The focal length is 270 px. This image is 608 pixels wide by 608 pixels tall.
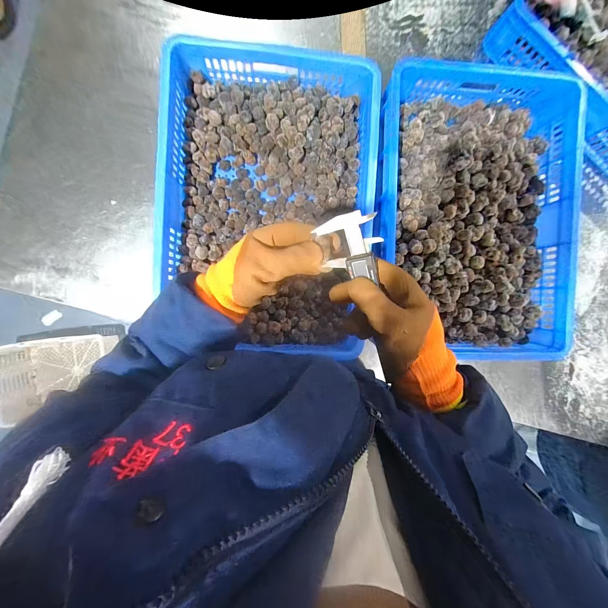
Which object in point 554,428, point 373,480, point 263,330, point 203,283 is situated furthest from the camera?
point 554,428

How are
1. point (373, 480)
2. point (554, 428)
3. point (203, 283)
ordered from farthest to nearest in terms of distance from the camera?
point (554, 428), point (203, 283), point (373, 480)

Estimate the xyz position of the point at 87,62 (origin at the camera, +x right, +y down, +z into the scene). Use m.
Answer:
(-0.456, -0.508, 0.562)

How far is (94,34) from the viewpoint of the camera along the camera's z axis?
1.853 ft

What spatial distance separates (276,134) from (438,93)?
1.206 ft

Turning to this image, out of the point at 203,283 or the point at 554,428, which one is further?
the point at 554,428

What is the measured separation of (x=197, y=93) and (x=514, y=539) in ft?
2.549

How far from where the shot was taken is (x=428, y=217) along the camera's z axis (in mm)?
566

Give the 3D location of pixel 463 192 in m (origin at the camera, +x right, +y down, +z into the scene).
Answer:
(0.332, -0.231, 0.553)

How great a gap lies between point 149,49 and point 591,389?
130.4 cm

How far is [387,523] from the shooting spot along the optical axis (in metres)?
0.163

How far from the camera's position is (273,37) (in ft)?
1.901

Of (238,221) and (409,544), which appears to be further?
(238,221)

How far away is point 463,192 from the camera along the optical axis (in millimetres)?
553

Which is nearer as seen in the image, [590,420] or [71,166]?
[71,166]

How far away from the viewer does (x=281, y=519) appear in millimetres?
118

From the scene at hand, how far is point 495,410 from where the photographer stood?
0.913ft

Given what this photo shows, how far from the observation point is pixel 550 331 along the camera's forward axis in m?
0.589

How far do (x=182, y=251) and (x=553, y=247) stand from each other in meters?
0.813

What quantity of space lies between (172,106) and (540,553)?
0.739 m

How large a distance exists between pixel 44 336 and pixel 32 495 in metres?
1.566

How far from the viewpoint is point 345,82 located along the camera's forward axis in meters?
0.549

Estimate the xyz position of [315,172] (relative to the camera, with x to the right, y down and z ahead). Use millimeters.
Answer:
(24, -280, 568)
